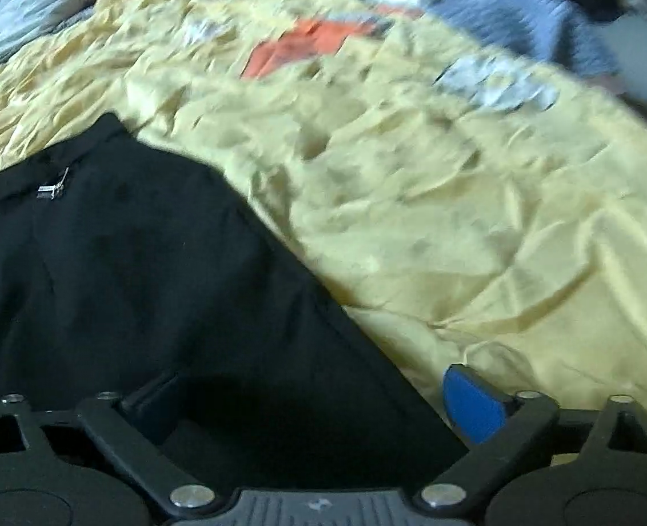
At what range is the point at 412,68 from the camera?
31.3cm

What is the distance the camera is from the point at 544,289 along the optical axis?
0.162m

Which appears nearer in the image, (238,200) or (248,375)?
(248,375)

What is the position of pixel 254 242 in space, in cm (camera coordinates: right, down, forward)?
(-2.9, -0.9, 17.9)

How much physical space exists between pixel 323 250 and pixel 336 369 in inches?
2.35

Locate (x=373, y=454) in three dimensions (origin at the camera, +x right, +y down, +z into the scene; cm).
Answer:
(1.6, 5.9, 12.3)

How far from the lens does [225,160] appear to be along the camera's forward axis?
234 mm

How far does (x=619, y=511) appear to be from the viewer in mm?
43

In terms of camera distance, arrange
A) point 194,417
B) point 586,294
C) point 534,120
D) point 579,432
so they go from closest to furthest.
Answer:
point 579,432 → point 194,417 → point 586,294 → point 534,120

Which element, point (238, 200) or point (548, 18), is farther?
point (548, 18)

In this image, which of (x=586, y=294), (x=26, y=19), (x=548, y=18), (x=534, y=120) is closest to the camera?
(x=586, y=294)

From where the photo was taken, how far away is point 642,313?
148 millimetres

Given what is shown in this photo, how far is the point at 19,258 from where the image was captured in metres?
0.186

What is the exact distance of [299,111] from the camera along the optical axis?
270 mm

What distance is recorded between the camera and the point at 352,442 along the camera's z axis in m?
0.126

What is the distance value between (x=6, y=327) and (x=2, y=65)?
57.6 cm

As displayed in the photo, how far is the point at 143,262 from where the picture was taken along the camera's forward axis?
0.177 metres

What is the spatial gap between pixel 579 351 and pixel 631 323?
3.3 cm

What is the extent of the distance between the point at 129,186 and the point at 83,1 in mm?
923

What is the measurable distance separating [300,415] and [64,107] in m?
0.333

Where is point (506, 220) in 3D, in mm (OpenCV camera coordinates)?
(87, -21, 191)

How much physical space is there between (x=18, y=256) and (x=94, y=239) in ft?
0.167
